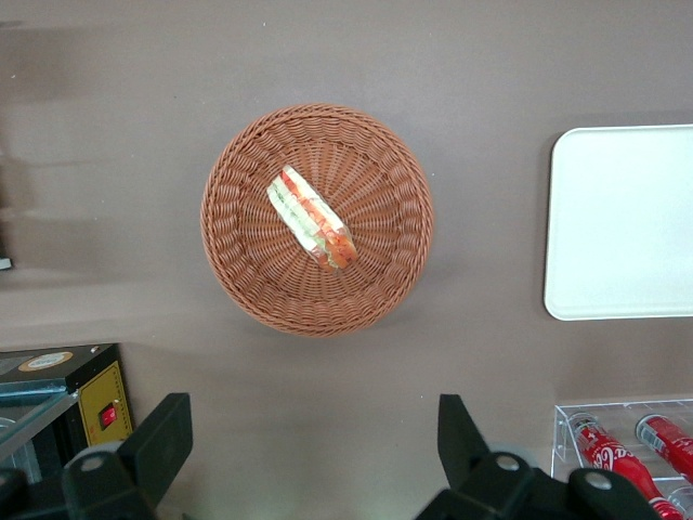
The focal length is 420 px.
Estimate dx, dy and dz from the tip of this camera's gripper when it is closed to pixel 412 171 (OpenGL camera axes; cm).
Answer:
(8.9, 16.9, -35.6)

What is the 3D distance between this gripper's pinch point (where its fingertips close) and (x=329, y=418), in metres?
0.512

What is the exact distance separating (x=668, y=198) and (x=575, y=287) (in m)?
0.171

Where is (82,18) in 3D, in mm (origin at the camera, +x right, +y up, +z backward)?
(-342, 317, -537)

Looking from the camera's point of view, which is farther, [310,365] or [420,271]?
[310,365]

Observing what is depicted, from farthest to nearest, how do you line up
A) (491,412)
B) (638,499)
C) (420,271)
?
(491,412), (420,271), (638,499)

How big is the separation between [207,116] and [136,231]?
189mm

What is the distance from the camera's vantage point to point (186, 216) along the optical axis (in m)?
0.584

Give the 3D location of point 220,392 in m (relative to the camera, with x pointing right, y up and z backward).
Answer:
(-0.196, -0.192, -0.634)

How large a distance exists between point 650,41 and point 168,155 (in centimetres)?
64.7

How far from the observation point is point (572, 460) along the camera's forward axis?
25.37 inches

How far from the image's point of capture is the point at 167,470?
0.128 metres

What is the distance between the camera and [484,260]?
593 mm

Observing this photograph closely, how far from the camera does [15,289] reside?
23.83 inches

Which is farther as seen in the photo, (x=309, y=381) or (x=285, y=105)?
(x=309, y=381)

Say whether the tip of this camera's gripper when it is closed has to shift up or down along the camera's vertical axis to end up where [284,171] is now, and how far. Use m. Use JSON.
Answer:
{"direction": "up", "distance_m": 0.174}

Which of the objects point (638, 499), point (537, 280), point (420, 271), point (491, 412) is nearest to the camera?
point (638, 499)

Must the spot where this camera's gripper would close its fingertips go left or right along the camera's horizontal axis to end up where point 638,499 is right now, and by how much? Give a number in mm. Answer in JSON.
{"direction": "right", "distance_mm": 74}

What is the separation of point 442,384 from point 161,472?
55.3cm

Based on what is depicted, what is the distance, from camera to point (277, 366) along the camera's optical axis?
0.626 meters

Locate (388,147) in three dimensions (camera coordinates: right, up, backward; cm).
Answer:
(4.8, 14.7, -52.3)

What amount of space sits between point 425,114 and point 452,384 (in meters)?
0.389

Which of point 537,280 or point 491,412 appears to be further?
point 491,412

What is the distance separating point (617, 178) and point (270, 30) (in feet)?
1.650

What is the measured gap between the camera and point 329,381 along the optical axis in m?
0.630

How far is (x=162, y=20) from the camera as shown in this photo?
536mm

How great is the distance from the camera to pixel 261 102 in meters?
0.554
